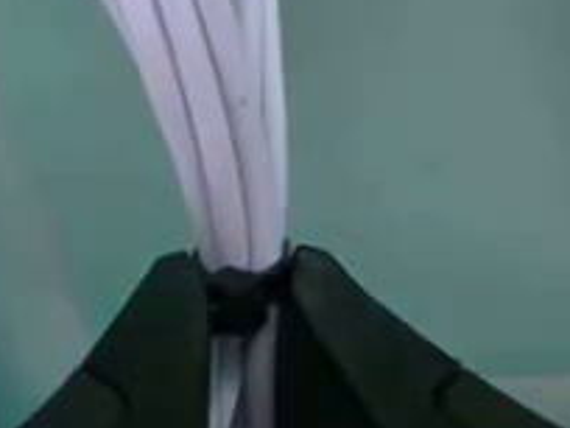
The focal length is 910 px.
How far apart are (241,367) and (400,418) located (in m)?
0.033

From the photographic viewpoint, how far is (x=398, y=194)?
15.7 centimetres

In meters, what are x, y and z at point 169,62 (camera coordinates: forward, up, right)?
(0.100, 0.017, -0.013)

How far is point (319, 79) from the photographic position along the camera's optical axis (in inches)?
5.84

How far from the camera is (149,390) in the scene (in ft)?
0.232

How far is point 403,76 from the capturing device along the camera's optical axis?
146 millimetres

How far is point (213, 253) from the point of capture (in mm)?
102

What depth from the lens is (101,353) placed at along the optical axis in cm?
7.7

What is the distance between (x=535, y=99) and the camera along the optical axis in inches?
5.68

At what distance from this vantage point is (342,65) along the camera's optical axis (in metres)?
0.146

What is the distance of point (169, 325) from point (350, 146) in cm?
7.7

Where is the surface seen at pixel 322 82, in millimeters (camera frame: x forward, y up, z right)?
(149, 22, 6)

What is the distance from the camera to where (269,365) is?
0.097 meters

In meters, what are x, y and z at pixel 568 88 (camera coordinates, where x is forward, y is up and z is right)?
(0.143, 0.019, 0.042)
